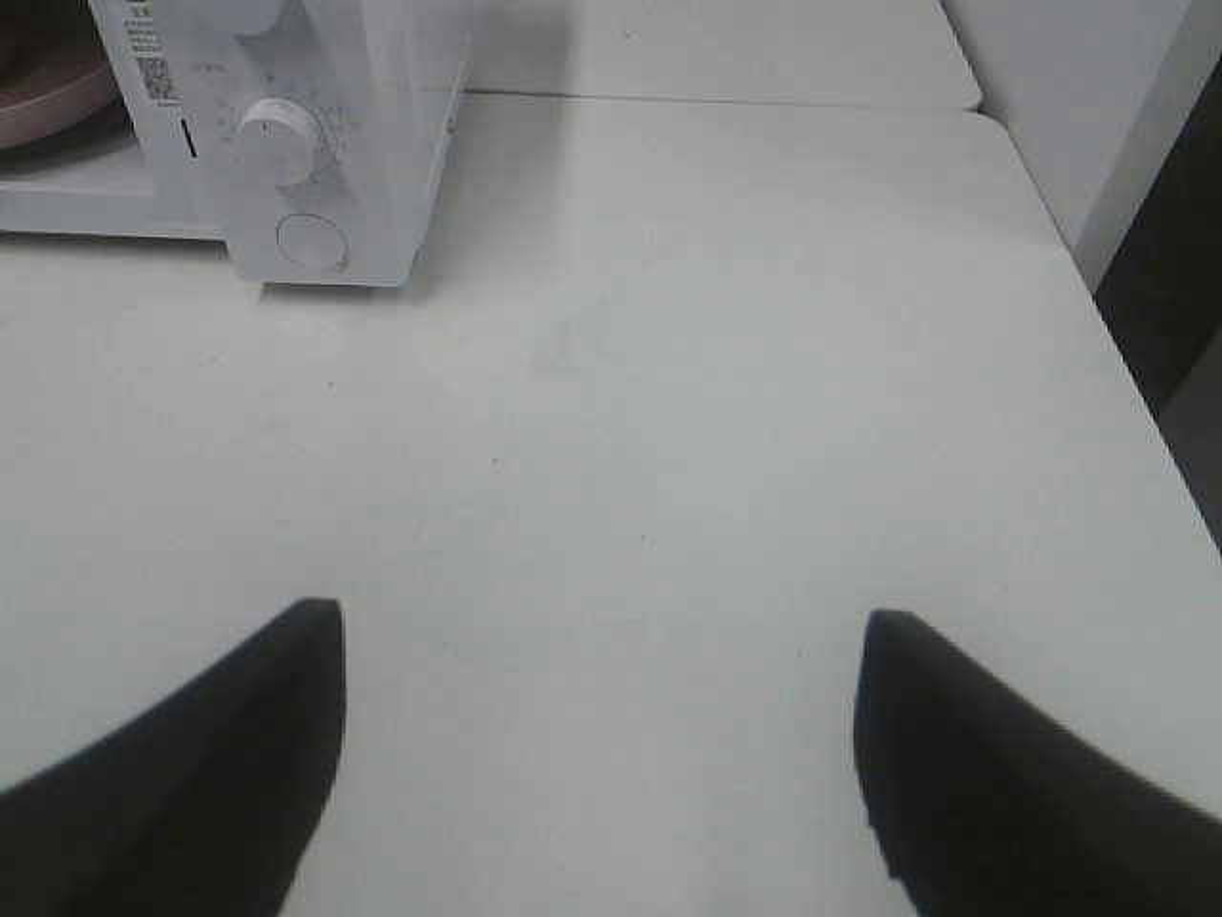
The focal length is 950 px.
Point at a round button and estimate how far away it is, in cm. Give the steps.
Position in the image: (281, 151)
Opposite edges: (250, 173), (310, 113)
Size in pixels = √((310 − 250)² + (173 − 113)²) = 85 px
Physical size ≈ 4.2 cm
Distance = focal length × physical size ÷ size in pixels = 950 × 4.2 ÷ 85 = 46.9 cm
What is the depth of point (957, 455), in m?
0.471
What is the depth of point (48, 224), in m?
0.512
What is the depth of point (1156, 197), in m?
0.574
